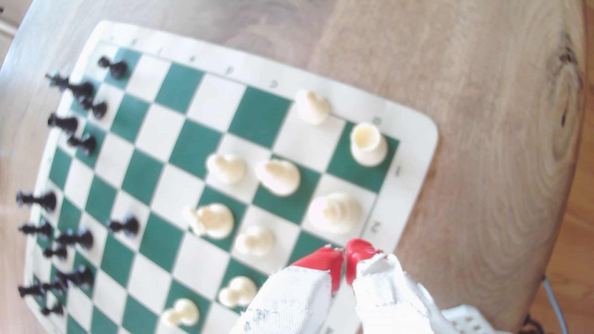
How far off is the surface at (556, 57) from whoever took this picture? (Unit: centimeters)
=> 21.4 cm.
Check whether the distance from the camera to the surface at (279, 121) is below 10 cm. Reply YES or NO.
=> NO
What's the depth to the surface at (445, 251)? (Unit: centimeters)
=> Close to 22.1 cm.
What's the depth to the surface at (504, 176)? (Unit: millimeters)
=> Looks like 217 mm.
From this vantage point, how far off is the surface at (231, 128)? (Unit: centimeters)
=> 25.1 cm from the camera.
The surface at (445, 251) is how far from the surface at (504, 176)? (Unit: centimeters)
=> 6.2 cm
